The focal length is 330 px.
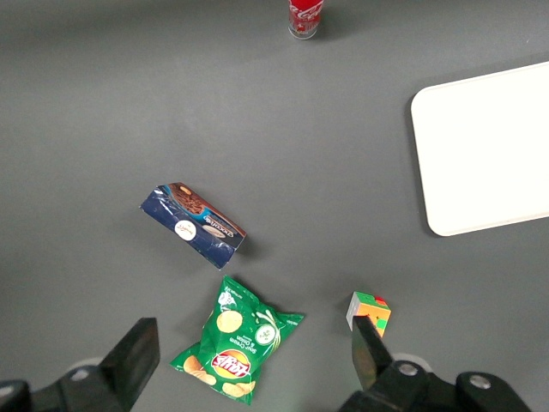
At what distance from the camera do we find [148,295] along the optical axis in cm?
59.1

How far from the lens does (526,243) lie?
57.4cm

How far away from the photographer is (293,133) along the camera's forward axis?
1.760 feet

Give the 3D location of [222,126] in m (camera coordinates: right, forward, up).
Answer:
(-0.087, 0.535, 0.135)

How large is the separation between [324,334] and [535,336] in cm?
38.4

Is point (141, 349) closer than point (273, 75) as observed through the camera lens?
Yes

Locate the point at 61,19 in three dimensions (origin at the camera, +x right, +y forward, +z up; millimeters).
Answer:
(-339, 522, 301)

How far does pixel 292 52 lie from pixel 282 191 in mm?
218

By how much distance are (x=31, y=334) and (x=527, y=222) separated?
898 millimetres

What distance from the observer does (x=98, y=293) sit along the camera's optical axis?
0.586 m

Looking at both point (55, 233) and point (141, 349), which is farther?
point (55, 233)

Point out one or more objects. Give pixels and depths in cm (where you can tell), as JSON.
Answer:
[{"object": "tray", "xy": [489, 146]}, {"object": "cookie box", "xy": [193, 225], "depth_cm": 51.9}]

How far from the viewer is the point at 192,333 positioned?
24.30 inches

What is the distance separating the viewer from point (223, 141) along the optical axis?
0.539 metres

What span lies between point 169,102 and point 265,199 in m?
0.218

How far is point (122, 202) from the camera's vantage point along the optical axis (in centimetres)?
55.8

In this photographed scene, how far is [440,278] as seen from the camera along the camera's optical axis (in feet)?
1.908
